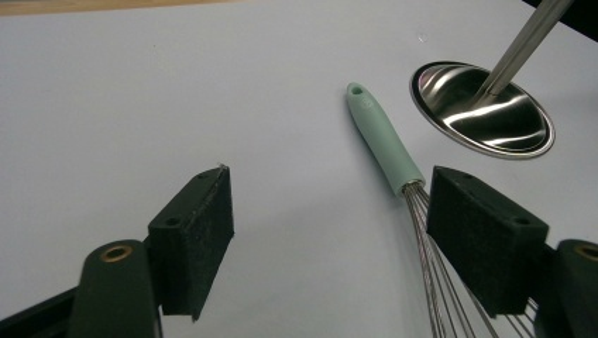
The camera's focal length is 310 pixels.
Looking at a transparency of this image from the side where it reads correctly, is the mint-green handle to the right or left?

right

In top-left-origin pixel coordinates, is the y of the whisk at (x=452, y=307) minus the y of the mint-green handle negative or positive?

positive

